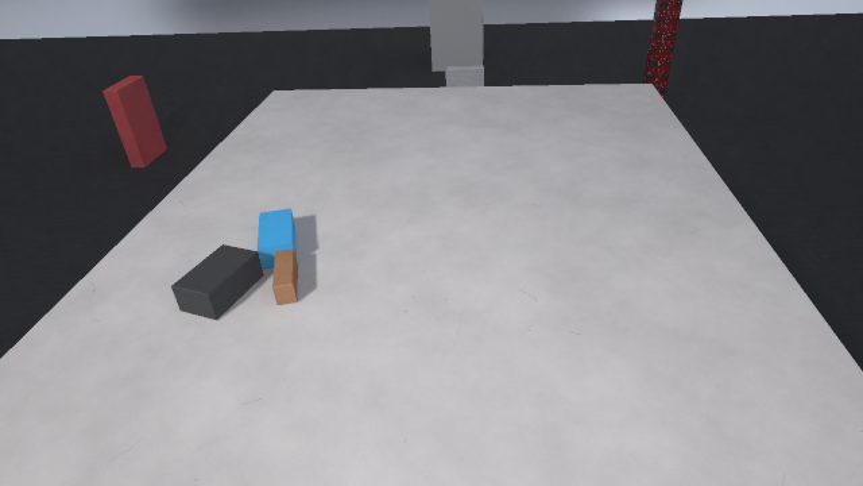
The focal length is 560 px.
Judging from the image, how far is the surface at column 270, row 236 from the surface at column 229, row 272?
2.3 inches

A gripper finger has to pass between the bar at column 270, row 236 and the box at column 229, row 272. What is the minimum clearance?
0.3 inches

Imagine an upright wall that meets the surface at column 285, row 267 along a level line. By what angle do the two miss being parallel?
89 degrees

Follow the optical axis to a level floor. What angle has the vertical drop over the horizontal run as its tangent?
33 degrees

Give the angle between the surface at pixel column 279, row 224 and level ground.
0 degrees

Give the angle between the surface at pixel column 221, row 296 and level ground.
90 degrees

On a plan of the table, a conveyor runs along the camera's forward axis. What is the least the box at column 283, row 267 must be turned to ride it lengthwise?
9 degrees

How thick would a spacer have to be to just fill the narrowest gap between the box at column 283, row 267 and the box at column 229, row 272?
0.5 inches

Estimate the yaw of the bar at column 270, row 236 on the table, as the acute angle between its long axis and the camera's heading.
11 degrees

